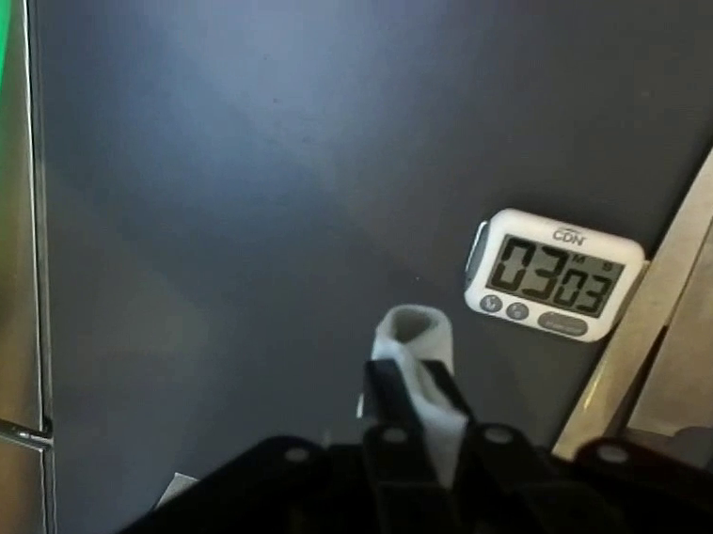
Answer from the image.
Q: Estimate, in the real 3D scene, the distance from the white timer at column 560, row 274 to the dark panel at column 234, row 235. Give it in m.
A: 0.196 m
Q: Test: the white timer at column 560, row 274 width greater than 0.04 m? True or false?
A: True
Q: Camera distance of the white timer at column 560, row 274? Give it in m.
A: 0.372 m
